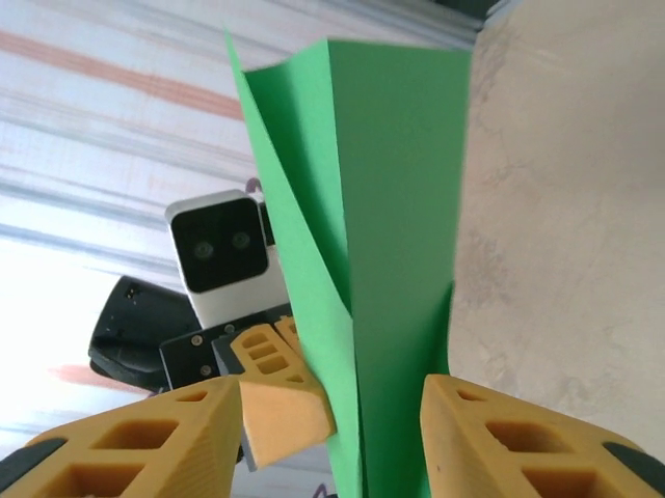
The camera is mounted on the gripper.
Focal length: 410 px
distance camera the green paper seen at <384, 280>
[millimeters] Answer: 99 mm
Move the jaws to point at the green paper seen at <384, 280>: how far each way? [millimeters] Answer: Right by 12 mm, then up by 21 mm
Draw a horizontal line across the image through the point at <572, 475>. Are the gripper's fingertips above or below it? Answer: Above
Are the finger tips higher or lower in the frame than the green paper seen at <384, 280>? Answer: Lower
